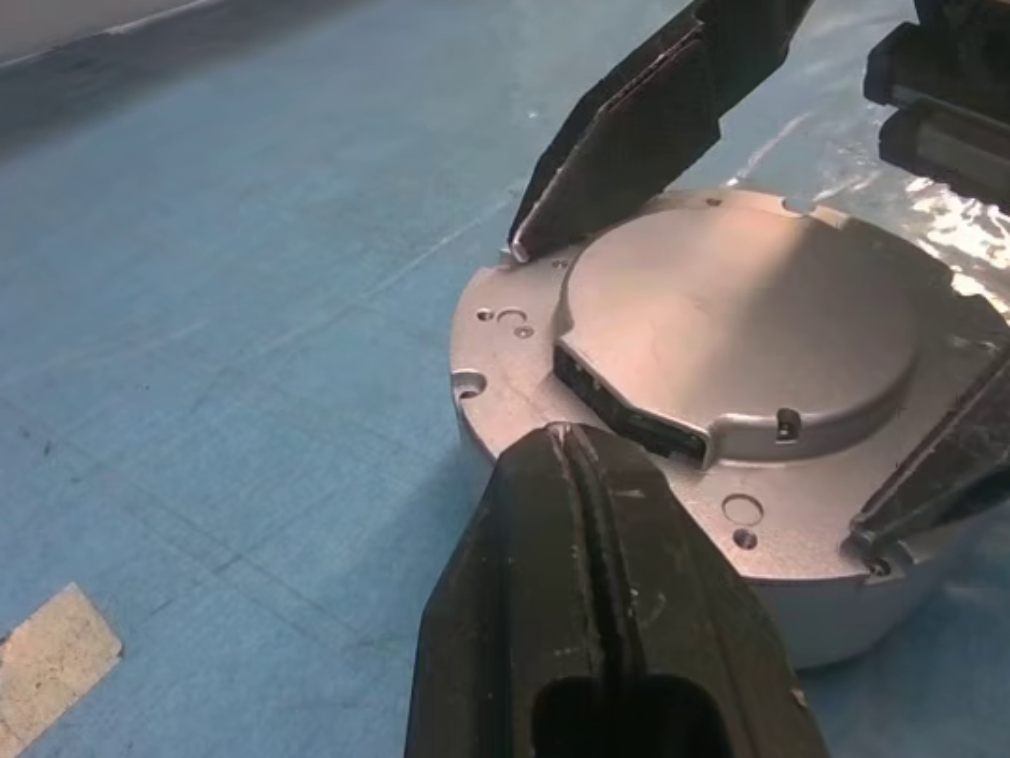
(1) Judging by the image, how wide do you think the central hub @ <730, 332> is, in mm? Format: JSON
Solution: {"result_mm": 52}
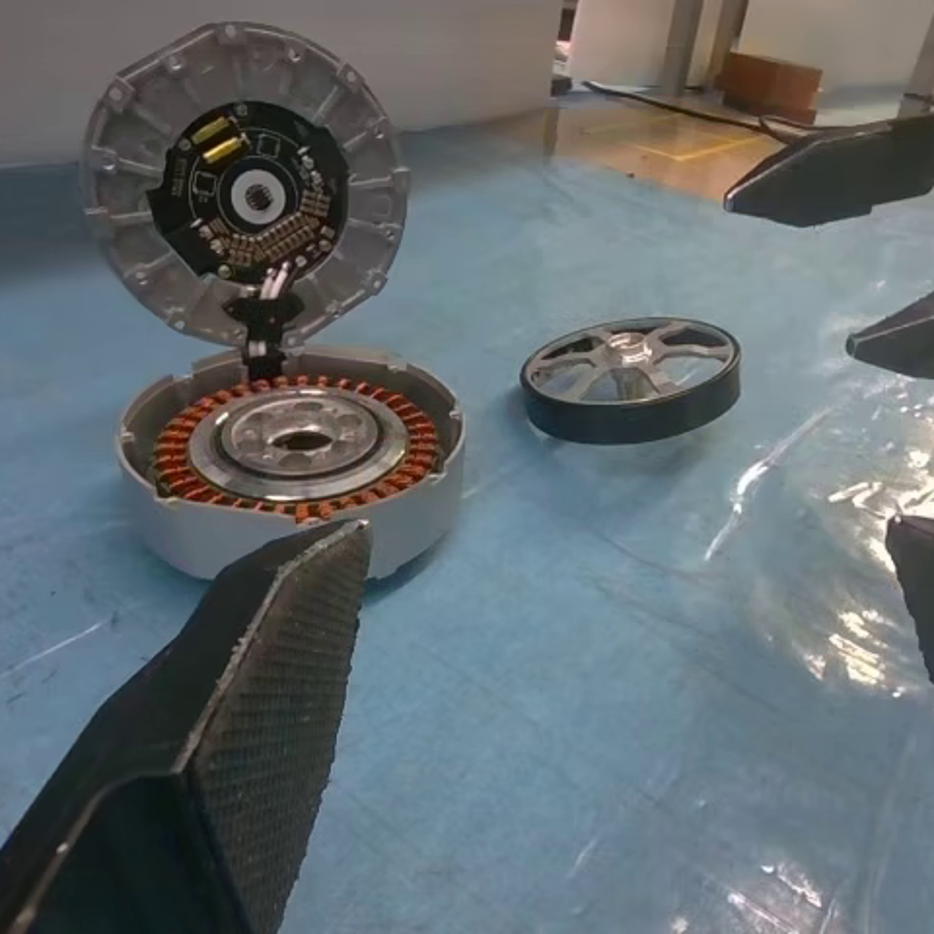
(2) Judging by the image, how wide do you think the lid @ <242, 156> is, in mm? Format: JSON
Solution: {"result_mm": 89}
